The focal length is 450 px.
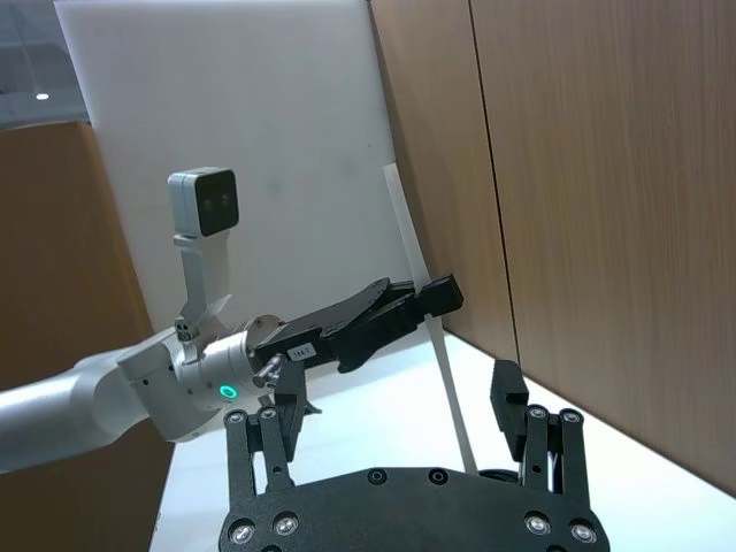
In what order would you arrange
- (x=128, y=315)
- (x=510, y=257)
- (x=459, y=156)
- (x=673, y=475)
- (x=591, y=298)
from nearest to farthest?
(x=673, y=475), (x=591, y=298), (x=510, y=257), (x=459, y=156), (x=128, y=315)

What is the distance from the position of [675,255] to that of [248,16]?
0.767m

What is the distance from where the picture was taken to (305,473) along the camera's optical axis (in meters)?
0.548

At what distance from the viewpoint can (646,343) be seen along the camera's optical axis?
1.430ft

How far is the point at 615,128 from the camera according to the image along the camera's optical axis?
407mm

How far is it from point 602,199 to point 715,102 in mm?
135

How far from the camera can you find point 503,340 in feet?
2.310

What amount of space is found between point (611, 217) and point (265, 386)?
0.359 m

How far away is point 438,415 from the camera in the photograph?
23.93 inches

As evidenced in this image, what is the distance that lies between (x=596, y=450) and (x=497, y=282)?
26.9cm

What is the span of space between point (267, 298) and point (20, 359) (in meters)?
0.412

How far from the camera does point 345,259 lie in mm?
929

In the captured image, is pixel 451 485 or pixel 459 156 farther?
pixel 459 156

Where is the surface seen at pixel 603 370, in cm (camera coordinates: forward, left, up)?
(50.7, -26.3, -10.7)

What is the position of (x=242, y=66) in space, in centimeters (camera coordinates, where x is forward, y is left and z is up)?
(80.5, 23.0, 37.6)

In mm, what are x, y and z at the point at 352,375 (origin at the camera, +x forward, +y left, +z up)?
(786, 31, -173)

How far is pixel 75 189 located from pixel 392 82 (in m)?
0.573

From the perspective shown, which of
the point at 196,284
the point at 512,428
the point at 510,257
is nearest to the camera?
the point at 512,428

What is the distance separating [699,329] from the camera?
378 millimetres

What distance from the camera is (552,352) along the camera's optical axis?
0.589 m

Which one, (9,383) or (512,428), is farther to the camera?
(9,383)

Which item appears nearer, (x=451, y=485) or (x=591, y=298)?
(x=451, y=485)

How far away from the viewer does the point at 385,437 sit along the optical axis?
0.584 meters
